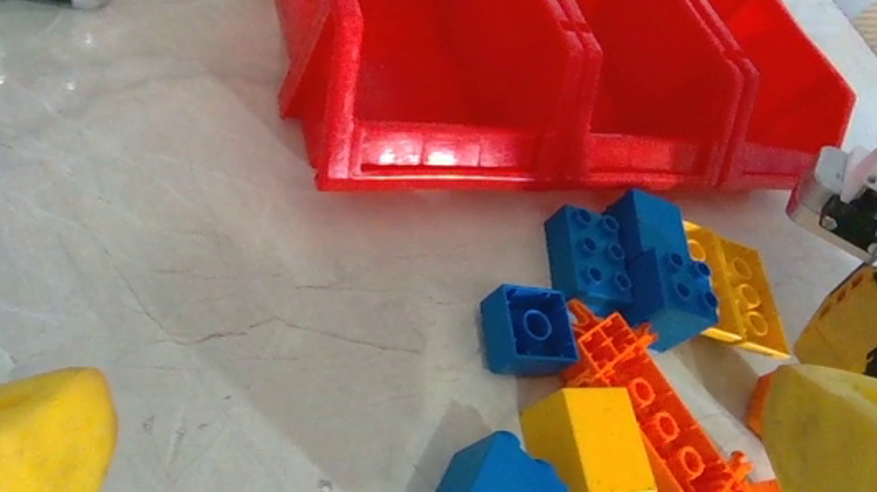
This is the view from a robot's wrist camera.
[request] If the image were cropped to keep only x < width / 2, would the small blue brick at x=585, y=253 be cut out?
[reply] Yes
[request] Suppose the image is cut in two down the middle and only the right piece is saved. Is the yellow cube at x=582, y=431 in the saved piece?
[reply] Yes
[request] If the picture were flipped upside down, would the blue lego at x=527, y=329 be below the small blue brick at x=585, y=253?
[reply] No
[request] If the image were mirrored left to right before planning, on which side, left or right, would the yellow cube at x=582, y=431 appear?
[reply] Left
